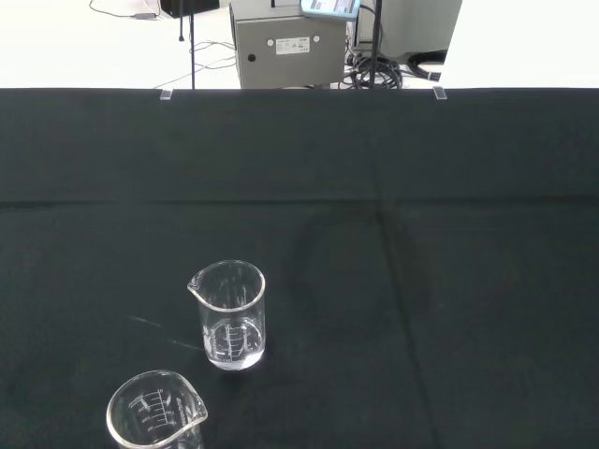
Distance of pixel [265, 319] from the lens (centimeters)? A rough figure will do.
64 cm or so.
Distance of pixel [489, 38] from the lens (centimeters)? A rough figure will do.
176 cm or so.
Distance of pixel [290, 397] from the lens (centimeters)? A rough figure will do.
57 cm or so.
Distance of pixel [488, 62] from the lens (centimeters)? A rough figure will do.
178 cm or so.
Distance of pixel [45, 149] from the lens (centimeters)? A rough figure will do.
90 cm or so.
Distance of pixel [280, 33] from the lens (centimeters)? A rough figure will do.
237 cm or so.
